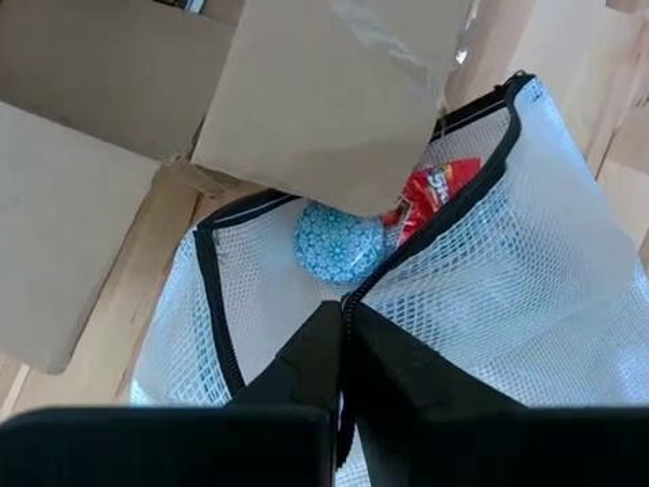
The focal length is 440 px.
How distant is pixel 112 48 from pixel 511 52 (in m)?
0.321

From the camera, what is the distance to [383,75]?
214 millimetres

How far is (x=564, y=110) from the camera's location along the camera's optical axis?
32.9cm

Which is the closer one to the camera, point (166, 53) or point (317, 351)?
point (317, 351)

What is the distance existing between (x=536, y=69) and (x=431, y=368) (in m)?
0.334

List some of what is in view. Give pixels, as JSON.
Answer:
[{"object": "red snack packet", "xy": [438, 190]}, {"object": "blue ball", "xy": [341, 244]}]

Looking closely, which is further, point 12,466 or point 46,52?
point 46,52

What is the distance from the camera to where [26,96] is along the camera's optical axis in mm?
365

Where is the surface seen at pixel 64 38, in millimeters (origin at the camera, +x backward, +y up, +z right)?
(-365, 176, -224)

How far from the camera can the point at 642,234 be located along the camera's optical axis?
0.320 m

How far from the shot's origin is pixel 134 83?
1.171 feet

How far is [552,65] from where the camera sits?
1.090 ft

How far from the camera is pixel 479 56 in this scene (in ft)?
1.106

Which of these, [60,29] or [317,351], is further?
[60,29]

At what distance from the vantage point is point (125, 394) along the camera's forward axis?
0.345m

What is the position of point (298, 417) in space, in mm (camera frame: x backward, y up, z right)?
(-34, -14, -2)

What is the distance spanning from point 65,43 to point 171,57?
0.320 ft

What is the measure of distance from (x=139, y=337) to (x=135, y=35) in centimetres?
25.1
